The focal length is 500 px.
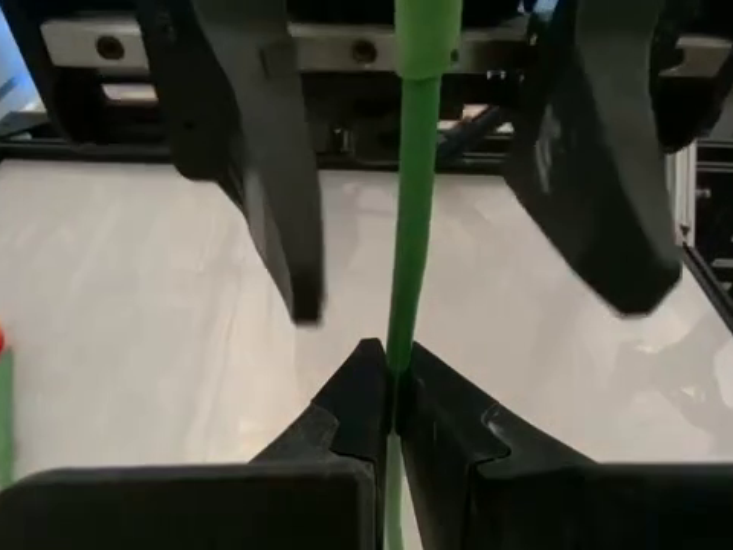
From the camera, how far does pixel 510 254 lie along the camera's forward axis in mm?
487

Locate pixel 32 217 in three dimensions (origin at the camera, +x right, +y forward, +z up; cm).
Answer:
(-33.7, 48.2, 5.8)

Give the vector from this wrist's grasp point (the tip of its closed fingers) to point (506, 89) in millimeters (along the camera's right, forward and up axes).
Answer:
(31, 21, 68)

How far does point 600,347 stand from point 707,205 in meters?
0.33

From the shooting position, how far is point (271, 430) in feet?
1.10

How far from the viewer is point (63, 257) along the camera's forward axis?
44.3 centimetres

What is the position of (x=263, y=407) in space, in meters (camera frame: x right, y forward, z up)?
(-0.074, 0.349, -0.094)

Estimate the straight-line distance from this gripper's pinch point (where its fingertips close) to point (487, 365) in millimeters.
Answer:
297

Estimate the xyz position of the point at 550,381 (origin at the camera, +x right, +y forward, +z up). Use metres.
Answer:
(0.140, 0.382, -0.081)

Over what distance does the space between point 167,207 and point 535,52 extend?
1.505 feet

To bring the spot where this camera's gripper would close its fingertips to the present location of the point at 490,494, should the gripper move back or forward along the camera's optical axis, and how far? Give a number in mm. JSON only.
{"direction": "back", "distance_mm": 57}

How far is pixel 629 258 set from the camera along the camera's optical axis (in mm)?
95

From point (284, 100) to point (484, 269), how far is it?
395mm

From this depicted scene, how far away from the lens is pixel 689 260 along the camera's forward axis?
49.7cm

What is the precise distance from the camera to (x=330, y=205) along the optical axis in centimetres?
52.3

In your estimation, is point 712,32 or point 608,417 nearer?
point 712,32

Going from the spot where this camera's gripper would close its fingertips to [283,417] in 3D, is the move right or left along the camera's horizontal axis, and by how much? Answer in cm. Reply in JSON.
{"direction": "left", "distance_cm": 6.4}

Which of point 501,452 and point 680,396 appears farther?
point 680,396

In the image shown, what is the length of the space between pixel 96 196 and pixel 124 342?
214 mm

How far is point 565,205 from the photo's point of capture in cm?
11.7

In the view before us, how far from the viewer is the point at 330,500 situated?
1.41 inches

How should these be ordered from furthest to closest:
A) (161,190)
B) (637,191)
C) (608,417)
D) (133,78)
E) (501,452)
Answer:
(161,190) → (608,417) → (133,78) → (637,191) → (501,452)

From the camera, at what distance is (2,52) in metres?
2.90

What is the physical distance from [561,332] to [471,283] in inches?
3.40

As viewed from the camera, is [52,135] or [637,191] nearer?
[637,191]

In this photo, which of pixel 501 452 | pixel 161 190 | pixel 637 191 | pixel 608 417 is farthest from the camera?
pixel 161 190

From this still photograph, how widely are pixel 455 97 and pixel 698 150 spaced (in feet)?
2.04
